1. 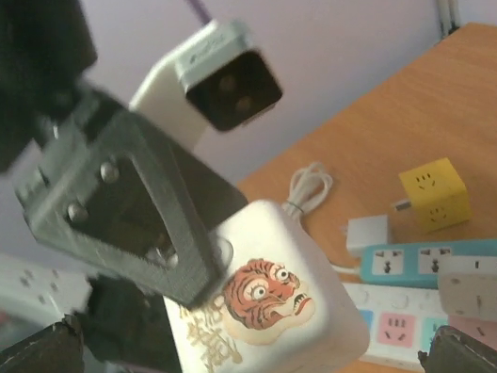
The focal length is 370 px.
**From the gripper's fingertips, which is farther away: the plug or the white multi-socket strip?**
white multi-socket strip

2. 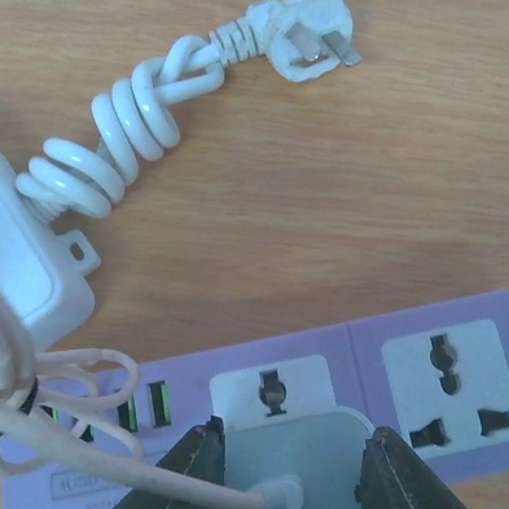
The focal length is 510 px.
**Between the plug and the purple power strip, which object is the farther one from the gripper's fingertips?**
plug

